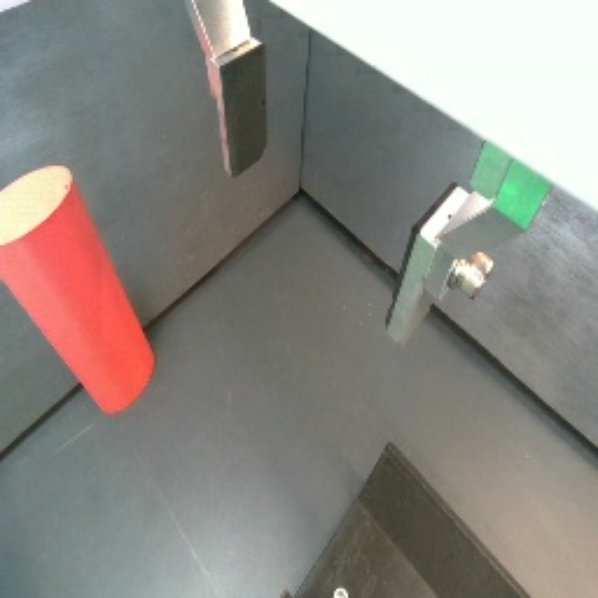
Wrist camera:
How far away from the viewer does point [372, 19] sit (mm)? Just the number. 77
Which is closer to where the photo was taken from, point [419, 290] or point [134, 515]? point [419, 290]
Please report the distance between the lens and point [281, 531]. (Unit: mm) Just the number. 259
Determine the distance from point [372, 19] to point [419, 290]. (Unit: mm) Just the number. 64
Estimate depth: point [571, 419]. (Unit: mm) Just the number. 281
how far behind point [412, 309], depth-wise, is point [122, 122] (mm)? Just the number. 190
